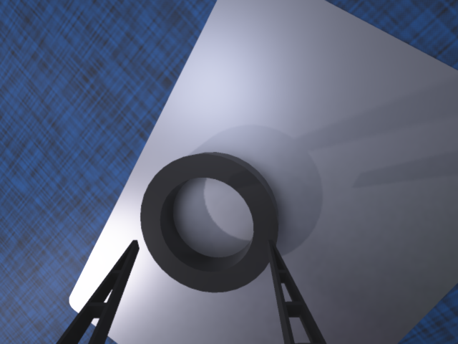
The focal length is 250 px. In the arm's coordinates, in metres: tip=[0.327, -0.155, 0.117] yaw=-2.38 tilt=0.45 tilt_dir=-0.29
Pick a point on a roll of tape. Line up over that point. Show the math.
Roll of tape: at (182, 255)
Where the gripper would land: (223, 218)
Error right in the image ≈ -0.031 m
Error up in the image ≈ -0.030 m
Image right, in the arm's axes = (cos(yaw), sin(yaw)) = (cos(-2.38), sin(-2.38)) = (-0.724, -0.690)
Image up, in the arm's axes = (-sin(yaw), cos(yaw)) = (0.690, -0.724)
Move = error right · image right + error up · image up = -0.031 · (-0.724, -0.690) + (-0.030) · (0.690, -0.724) = (0.002, 0.043) m
New position = tip + move = (0.327, -0.155) + (0.002, 0.043) = (0.329, -0.112) m
Distance to move = √(0.002² + 0.043²) = 0.043 m
Lined up before the move (within 0.02 m)? 0.043 ≥ 0.02, so no
